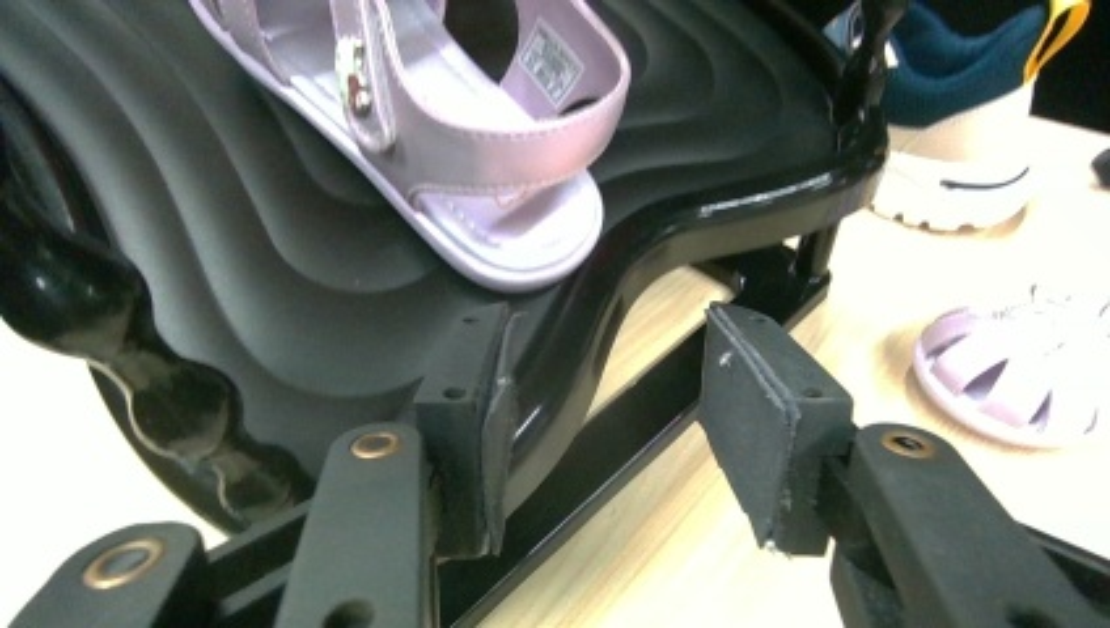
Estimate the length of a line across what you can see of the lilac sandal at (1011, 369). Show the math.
Actual size ≈ 5.4 cm
Edge pixels: (1011, 307), (1011, 443)
Apparent size = 443 - 307 = 136 px
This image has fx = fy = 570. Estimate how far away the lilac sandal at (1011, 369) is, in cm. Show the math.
Depth = focal length * actual size / apparent size = 570 * 5.4 / 136 = 22.6 cm
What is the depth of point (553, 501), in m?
0.223
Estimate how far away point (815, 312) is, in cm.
29.3
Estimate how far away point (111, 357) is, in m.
0.084
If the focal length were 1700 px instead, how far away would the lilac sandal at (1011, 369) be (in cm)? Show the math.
Depth = focal length * actual size / apparent size = 1700 * 5.4 / 136 = 67.5 cm
